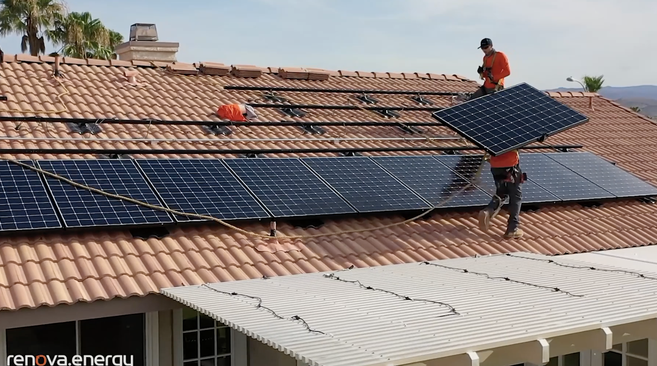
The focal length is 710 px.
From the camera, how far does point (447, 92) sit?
18428mm

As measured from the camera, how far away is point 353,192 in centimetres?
1123

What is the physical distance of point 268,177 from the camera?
36.4 feet

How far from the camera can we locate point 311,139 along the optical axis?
13.3 metres

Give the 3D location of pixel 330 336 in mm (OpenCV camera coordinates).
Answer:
(22, 1365, 6304)

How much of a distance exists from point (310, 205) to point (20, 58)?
797cm

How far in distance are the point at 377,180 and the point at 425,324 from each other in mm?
5274

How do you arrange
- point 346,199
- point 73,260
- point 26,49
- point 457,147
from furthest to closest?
point 26,49
point 457,147
point 346,199
point 73,260

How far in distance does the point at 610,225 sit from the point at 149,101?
348 inches

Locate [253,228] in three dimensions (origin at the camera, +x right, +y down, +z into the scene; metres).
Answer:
(-1.07, 0.65, 10.09)

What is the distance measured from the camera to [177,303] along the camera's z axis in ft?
27.2

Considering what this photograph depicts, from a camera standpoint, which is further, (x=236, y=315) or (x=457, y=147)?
(x=457, y=147)

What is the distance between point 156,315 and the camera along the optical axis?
8.92m

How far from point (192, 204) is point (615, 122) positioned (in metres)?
13.8

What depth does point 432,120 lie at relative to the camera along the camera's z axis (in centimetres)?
1584

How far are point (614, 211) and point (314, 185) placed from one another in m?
5.91

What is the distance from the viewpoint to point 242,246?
9586mm

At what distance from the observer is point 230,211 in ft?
32.8

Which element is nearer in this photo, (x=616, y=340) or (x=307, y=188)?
(x=616, y=340)

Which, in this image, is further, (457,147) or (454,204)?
(457,147)

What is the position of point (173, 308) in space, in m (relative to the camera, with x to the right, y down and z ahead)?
(-1.81, 1.46, 8.22)

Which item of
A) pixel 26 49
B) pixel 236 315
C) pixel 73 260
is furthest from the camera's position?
pixel 26 49

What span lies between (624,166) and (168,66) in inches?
413
